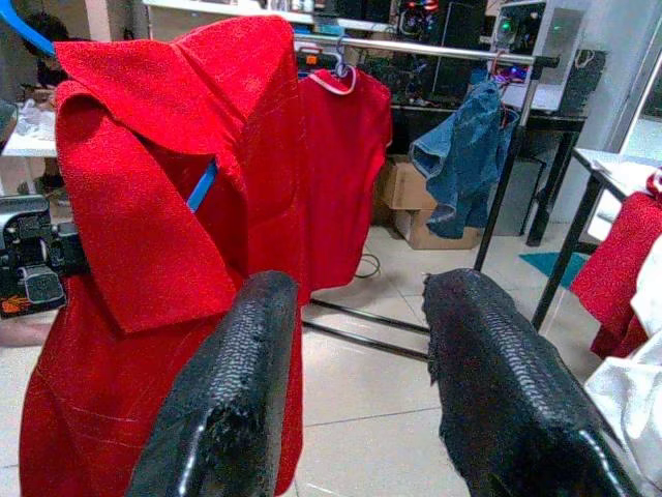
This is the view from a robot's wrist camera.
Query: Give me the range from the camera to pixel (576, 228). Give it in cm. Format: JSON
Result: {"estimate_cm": 103.5}
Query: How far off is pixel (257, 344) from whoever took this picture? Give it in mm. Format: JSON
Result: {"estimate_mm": 68}
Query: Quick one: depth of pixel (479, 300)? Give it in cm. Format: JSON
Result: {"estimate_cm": 8.1}
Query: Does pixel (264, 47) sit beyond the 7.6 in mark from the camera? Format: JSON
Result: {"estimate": true}
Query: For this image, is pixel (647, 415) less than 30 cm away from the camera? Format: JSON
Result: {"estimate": false}
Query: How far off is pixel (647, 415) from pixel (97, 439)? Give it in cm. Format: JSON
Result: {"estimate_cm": 43.0}
